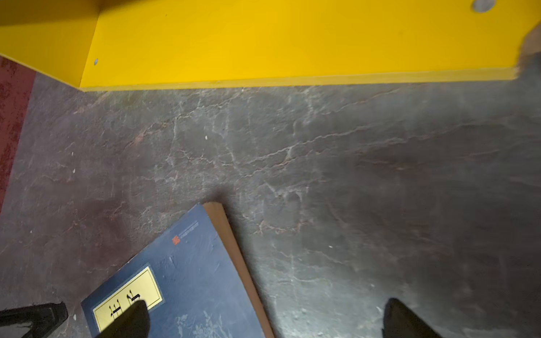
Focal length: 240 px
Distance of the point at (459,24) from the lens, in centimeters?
That's 14.3 cm.
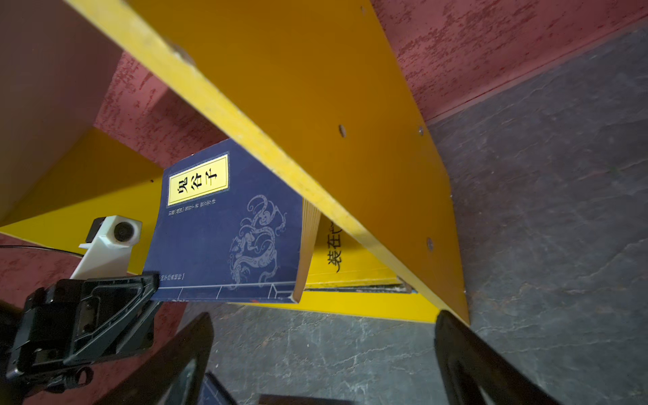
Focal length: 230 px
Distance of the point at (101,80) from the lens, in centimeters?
That's 28.6 cm.
